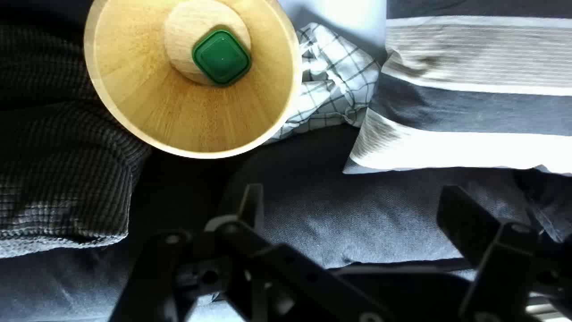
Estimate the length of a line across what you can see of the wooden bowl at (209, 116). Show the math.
Actual span ≈ 30.9 cm
Edges: (91, 79), (301, 79)
Span in the image = 301 − 91 = 210 px
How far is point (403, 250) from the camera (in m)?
0.661
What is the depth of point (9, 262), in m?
0.665
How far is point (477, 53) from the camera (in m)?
0.448
